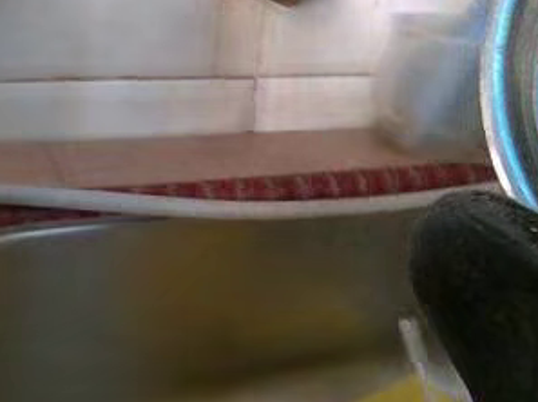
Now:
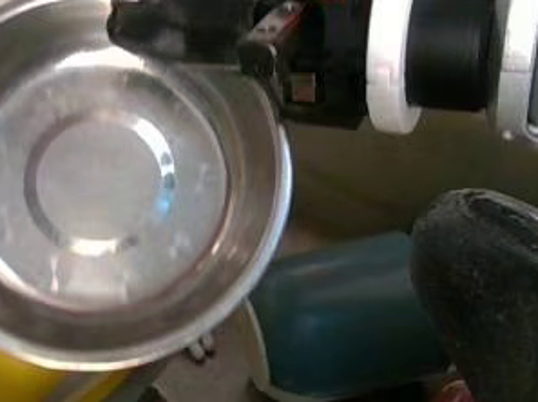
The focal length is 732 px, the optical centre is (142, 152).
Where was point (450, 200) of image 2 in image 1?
on the gripper
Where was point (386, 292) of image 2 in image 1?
out of view
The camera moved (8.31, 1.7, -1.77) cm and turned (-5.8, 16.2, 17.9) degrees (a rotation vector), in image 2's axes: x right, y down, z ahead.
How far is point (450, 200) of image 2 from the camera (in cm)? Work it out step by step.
In image 1: it moves with the camera, so can't triangulate
Estimated depth ≈ 9.5 cm
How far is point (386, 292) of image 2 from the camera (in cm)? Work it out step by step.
In image 1: out of view, so can't triangulate
Estimated depth ≈ 36.3 cm
